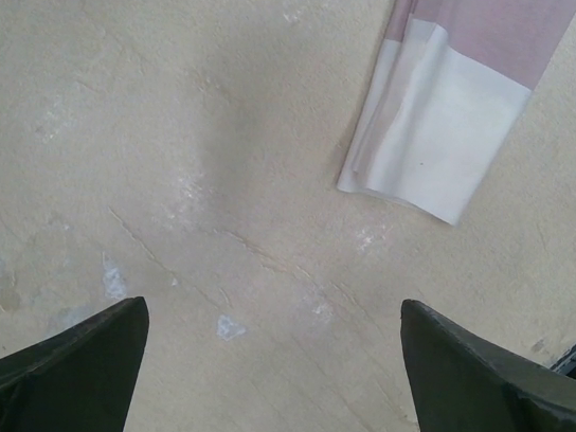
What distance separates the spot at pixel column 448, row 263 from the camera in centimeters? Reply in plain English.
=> Somewhere near 25.5 cm.
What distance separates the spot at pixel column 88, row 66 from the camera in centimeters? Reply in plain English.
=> Somewhere near 22.1 cm.
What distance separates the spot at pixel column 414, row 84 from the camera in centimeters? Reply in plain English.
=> Somewhere near 22.4 cm.
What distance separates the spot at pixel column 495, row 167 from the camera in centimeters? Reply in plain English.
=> Somewhere near 23.8 cm.
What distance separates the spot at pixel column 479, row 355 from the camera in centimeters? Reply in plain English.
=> Somewhere near 9.3 cm.
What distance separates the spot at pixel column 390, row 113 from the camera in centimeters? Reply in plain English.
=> Somewhere near 22.9 cm.
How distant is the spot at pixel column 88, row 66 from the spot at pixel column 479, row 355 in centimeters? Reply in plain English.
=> Just about 21.2 cm.
